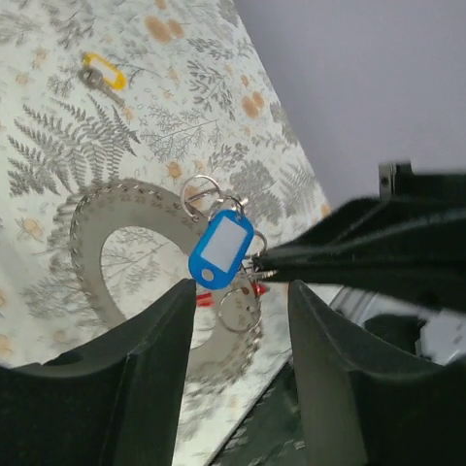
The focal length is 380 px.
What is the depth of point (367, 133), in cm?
71.1
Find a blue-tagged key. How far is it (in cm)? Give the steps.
Location: (215, 261)
Opposite edges: (201, 239), (242, 260)
Size in pixels = √((242 − 201)² + (260 − 239)²) = 46 px
Actual size ≈ 2.2 cm
Distance = focal length × actual size ÷ size in pixels = 380 × 2.2 ÷ 46 = 18.2 cm
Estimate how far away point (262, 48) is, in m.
0.752
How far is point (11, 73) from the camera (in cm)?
33.4
